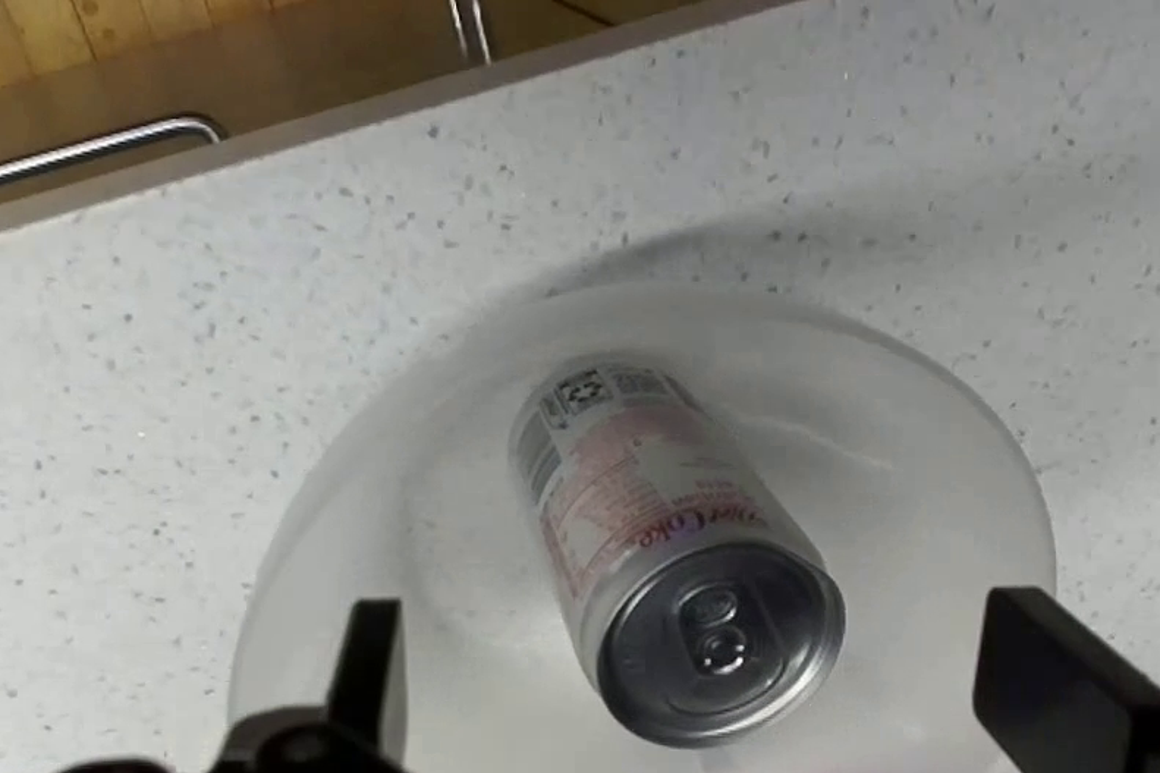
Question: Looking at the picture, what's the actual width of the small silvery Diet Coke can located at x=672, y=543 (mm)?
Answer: About 51 mm.

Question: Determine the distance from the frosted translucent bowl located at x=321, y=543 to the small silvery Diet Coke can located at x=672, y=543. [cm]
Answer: About 7.6 cm.

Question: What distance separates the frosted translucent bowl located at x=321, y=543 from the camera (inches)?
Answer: About 9.2 in.

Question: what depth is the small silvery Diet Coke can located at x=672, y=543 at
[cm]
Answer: About 21.4 cm.

